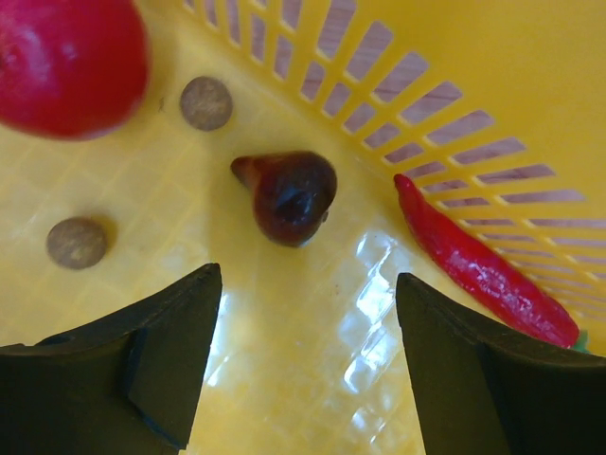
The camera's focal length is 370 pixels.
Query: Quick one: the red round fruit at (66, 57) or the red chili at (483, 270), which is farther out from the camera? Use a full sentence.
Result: When the red chili at (483, 270) and the red round fruit at (66, 57) are compared by camera distance, the farther is the red chili.
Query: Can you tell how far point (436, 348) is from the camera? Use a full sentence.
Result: From where the picture was taken, point (436, 348) is about 10.0cm away.
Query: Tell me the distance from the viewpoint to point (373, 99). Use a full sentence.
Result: Point (373, 99) has a depth from the camera of 15.9cm.
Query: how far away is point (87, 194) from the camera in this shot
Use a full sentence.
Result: The range from the camera to point (87, 194) is 20.6cm.
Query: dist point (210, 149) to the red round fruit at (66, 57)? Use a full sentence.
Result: The distance from point (210, 149) to the red round fruit at (66, 57) is 8.4cm.
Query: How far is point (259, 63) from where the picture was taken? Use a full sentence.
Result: Point (259, 63) has a depth from the camera of 19.7cm.
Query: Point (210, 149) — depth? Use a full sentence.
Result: Seen from the camera, point (210, 149) lies at a depth of 21.2cm.
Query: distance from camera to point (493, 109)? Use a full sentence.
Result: The camera is separated from point (493, 109) by 11.9cm.
